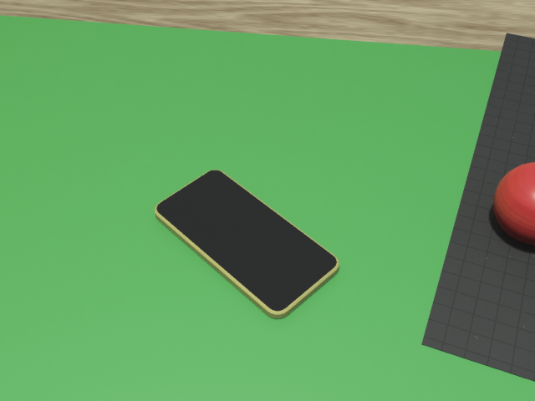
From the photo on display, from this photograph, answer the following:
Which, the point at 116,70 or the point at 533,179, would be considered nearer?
the point at 533,179

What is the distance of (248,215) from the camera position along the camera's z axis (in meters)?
0.523

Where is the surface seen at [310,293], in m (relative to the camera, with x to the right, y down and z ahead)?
(0.032, 0.068, 0.475)

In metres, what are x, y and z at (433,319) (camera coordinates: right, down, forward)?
(0.118, 0.085, 0.464)

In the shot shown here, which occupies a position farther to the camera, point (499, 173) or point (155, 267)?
point (499, 173)

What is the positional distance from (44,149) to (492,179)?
15.73 inches

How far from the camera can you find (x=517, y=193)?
1.571ft

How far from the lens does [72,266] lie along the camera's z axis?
499 mm

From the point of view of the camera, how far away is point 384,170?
0.570m

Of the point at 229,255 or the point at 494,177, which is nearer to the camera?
the point at 229,255

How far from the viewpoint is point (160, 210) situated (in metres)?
0.528

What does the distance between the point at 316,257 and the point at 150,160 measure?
0.605ft

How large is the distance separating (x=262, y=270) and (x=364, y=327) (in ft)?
0.280

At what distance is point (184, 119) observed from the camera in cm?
61.9

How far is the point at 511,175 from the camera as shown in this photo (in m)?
0.494

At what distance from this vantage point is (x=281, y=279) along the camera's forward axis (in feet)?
1.573

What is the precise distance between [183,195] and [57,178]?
0.386ft
